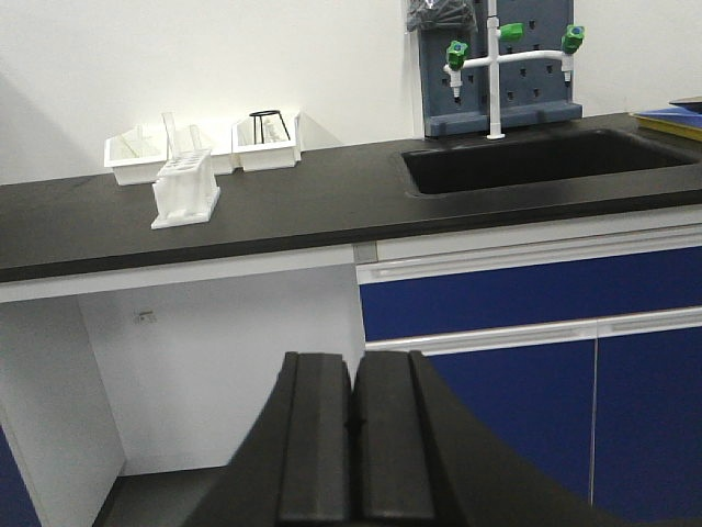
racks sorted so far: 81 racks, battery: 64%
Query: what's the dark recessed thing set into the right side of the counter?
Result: a black sink
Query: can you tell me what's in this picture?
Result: it's a lab-style bench with a black top, a sink with green-handled taps, blue cabinets below, some white plastic trays and a rack on top, and dark gripper fingers in the foreground.
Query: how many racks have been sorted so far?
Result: 81 racks have been sorted so far.
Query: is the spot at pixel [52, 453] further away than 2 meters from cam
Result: No.
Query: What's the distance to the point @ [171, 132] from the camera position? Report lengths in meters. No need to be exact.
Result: 1.4
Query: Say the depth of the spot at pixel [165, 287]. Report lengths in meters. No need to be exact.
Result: 1.3
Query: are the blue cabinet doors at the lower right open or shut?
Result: the blue cabinet doors are shut.
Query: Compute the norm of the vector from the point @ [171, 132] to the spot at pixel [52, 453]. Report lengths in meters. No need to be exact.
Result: 0.8
